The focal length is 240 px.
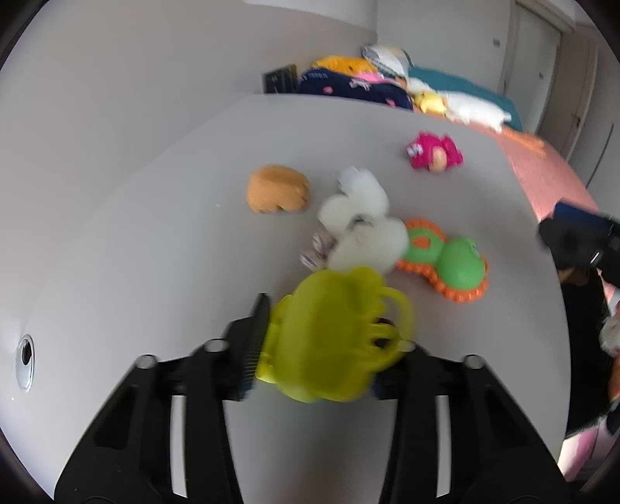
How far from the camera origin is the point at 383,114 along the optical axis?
0.33 metres

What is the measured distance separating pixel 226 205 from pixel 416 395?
188 mm

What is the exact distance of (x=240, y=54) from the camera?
0.33 meters

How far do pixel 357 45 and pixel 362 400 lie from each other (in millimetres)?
1705

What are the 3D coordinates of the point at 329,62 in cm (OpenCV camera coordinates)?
(5.5, -58.0, 58.4)

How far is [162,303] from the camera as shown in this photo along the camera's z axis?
0.436 ft

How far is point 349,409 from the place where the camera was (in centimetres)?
9.7

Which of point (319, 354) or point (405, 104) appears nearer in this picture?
point (319, 354)

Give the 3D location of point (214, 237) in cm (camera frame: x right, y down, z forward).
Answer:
(-7.3, -0.8, 16.9)

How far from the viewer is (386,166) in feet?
0.74

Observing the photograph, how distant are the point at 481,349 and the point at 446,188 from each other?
0.16 metres

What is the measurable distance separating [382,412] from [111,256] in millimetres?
235

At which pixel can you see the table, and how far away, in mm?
(136, 240), 168 mm

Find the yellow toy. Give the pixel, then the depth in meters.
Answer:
(333, 337), 0.076 meters

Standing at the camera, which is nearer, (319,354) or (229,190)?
(319,354)

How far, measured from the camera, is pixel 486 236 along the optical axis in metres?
0.17

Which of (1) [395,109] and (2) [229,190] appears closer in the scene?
(2) [229,190]

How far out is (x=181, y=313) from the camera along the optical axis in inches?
5.09

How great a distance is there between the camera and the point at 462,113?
1.11 m
